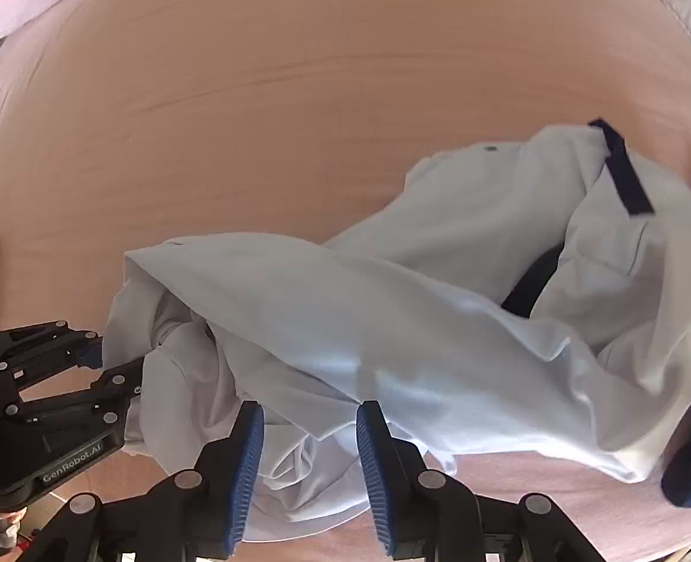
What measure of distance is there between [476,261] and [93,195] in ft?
1.112

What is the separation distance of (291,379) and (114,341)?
0.100m

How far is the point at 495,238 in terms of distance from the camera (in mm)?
164

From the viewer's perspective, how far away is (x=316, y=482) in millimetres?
152

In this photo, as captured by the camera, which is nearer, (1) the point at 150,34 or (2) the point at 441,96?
(2) the point at 441,96

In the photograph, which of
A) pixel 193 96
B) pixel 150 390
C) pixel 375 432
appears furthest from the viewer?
pixel 193 96

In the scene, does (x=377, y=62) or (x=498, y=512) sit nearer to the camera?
(x=498, y=512)

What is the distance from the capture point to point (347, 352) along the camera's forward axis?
0.428ft

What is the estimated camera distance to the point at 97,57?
35.8 cm

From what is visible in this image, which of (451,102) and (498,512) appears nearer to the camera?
(498,512)

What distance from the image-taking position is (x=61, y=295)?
10.52 inches

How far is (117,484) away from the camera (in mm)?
219

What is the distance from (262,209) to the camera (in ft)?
0.766

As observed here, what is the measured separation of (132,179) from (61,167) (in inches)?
6.22

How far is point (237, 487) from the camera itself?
0.072 metres

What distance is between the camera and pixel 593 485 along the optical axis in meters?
0.152

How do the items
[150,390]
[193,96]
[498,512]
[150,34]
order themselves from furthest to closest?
[150,34]
[193,96]
[150,390]
[498,512]

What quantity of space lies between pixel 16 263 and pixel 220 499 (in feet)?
1.491

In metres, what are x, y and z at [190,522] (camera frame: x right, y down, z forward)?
(-0.033, 0.051, 0.059)

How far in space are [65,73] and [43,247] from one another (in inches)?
13.77

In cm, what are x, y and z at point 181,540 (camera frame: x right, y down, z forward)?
(-3.1, 4.9, 5.0)

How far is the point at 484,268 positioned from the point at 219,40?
333mm

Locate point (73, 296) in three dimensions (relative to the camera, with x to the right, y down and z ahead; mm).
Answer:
(-250, 8, 262)
